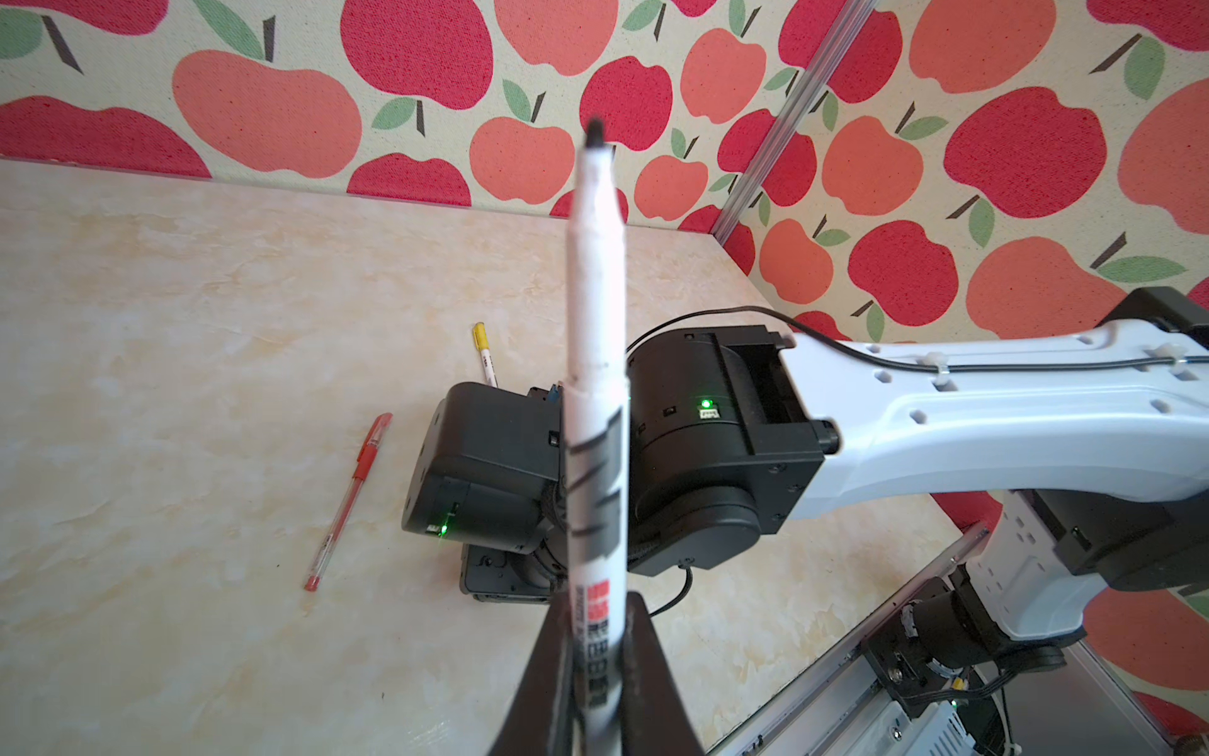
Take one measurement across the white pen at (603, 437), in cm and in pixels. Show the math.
Physical size ≈ 1.0 cm
Edges: (562, 437), (627, 437)
Size in pixels = 627 − 562 = 65 px
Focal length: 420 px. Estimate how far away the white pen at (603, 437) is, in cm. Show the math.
Depth = focal length × physical size / size in pixels = 420 × 1.0 / 65 = 6.5 cm
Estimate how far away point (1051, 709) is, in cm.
49.8
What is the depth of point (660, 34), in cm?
67.6
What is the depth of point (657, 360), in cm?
18.5
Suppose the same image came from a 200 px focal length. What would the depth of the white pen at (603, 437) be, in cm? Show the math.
Depth = focal length × physical size / size in pixels = 200 × 1.0 / 65 = 3.1 cm
